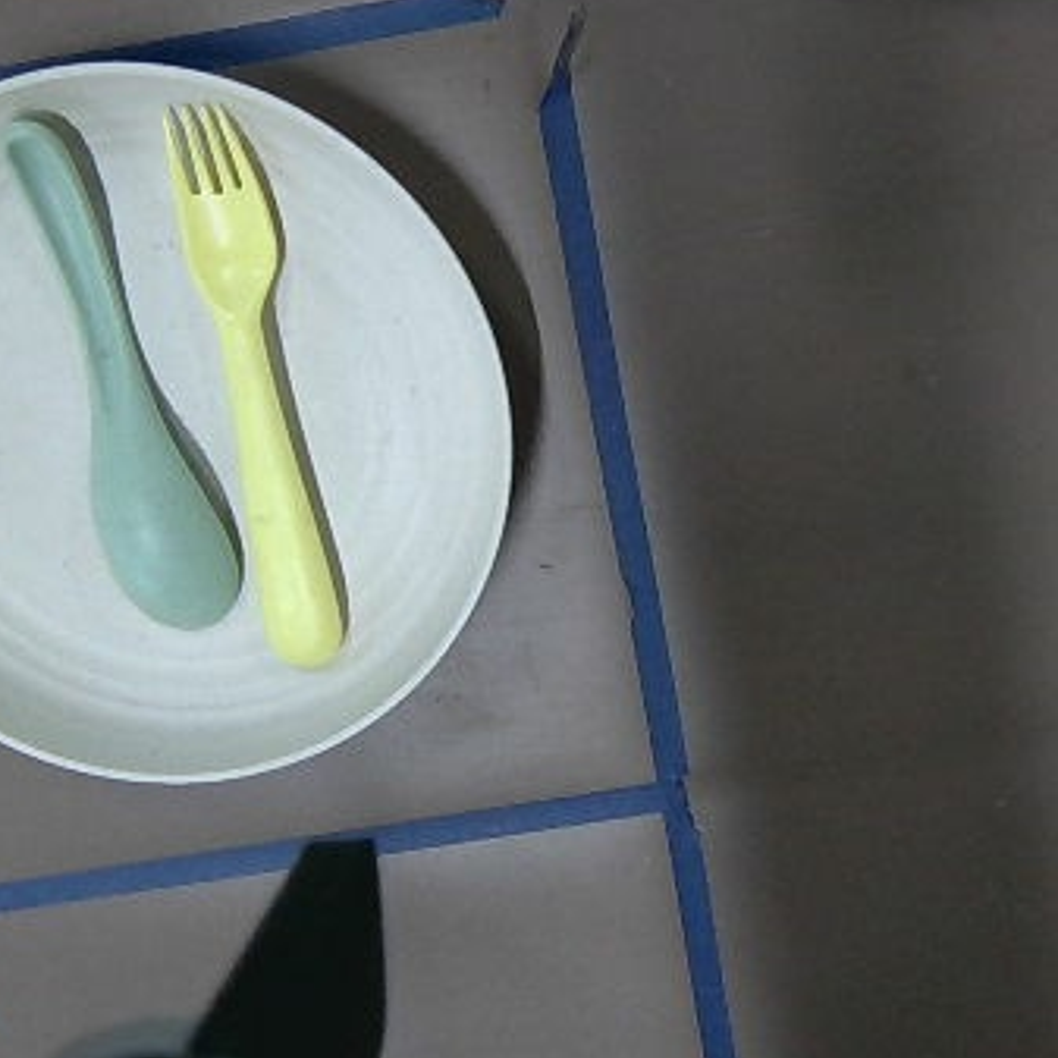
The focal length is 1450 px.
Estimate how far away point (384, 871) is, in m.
0.46
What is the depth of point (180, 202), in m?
0.41
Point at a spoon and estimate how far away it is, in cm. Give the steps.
Position in the image: (167, 538)
Opposite edges: (7, 127), (202, 627)
Span in the image = √((202 - 7)² + (627 - 127)²) = 537 px
True span ≈ 15.4 cm
Distance from the camera = focal length × true span / span in the image = 1450 × 15.4 / 537 = 41.6 cm
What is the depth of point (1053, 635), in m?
0.44
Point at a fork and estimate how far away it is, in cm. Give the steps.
Position in the image: (221, 199)
Opposite edges: (202, 105), (314, 662)
Span in the image = √((314 - 202)² + (662 - 105)²) = 568 px
True span ≈ 16.3 cm
Distance from the camera = focal length × true span / span in the image = 1450 × 16.3 / 568 = 41.6 cm
